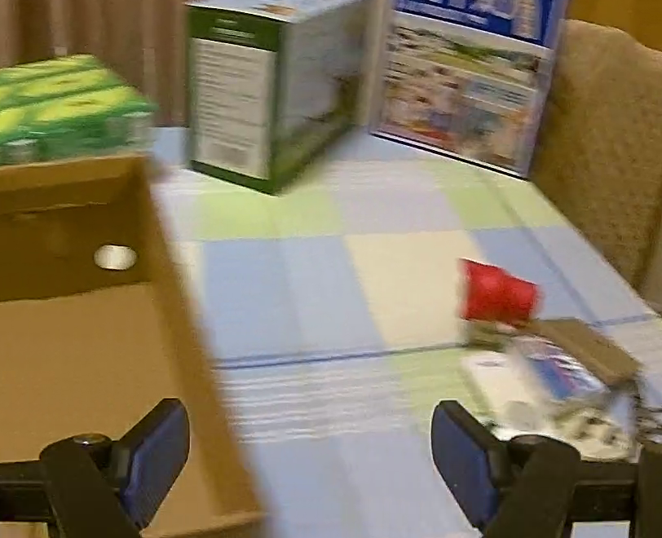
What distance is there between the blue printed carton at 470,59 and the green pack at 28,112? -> Roughly 543 millimeters
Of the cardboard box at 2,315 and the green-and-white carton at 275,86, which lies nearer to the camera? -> The cardboard box
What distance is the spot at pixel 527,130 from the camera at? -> Roughly 763 millimeters
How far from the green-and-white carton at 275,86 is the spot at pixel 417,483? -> Roughly 419 millimeters
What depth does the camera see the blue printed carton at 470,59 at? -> Roughly 746 millimeters
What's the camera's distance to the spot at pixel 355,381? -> Roughly 471 millimeters
